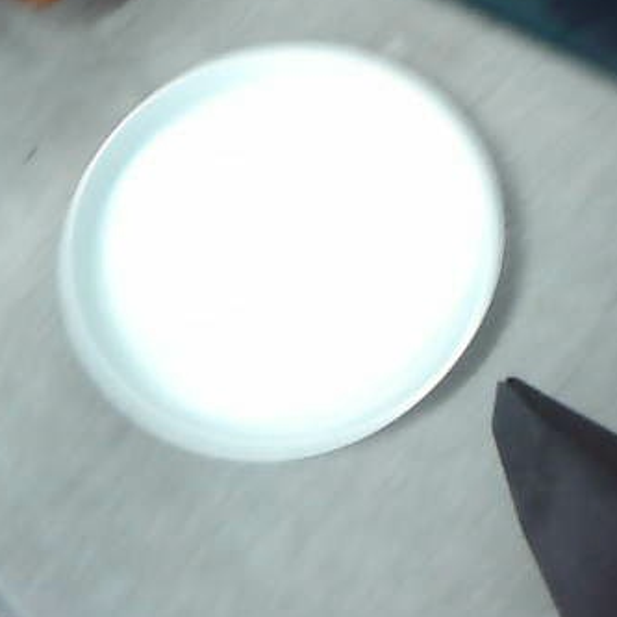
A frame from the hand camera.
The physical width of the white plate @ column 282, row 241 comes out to 187 mm.
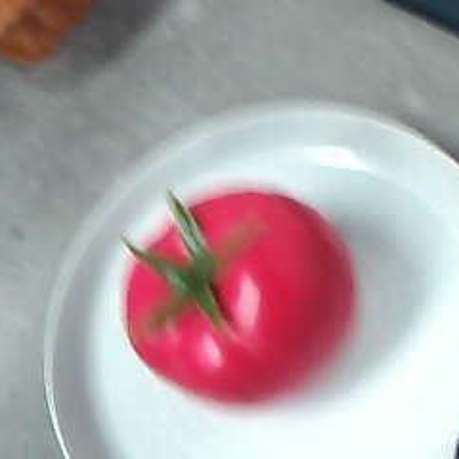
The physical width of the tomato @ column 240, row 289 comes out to 79 mm.
